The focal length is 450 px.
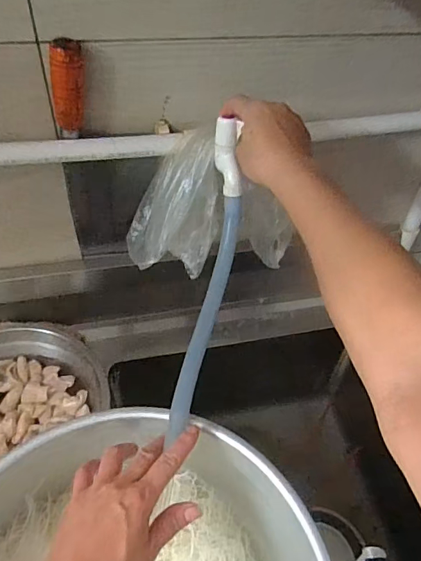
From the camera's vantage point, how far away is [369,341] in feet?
0.963

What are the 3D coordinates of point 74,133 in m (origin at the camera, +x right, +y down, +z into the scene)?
(-0.163, -0.175, 0.537)

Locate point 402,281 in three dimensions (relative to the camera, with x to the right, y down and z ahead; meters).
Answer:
(0.122, 0.001, 0.287)

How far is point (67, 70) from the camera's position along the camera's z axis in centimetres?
47.0

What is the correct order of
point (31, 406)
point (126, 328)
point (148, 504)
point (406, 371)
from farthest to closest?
point (126, 328) > point (31, 406) > point (148, 504) > point (406, 371)

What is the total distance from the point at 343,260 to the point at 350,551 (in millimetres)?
648

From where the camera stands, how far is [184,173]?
534 millimetres

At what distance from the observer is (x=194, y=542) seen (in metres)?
0.482

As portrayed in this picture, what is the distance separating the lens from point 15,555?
43.2cm

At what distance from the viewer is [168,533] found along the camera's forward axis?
0.374 metres

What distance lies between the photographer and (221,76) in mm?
679

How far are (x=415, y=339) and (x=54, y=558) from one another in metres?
0.305

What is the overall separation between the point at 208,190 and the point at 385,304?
0.315 m

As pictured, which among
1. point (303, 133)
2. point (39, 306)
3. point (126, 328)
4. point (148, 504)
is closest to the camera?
point (148, 504)

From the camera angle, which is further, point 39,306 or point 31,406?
point 39,306

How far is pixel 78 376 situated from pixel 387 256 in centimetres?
50.9

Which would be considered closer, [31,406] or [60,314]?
[31,406]

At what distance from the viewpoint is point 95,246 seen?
67.7 centimetres

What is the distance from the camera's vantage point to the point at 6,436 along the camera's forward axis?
1.985ft

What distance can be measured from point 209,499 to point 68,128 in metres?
0.457

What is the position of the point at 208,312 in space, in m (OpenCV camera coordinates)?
(-0.003, 0.036, 0.502)

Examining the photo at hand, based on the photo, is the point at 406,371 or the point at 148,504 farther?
the point at 148,504

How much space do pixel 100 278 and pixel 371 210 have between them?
1.691 ft
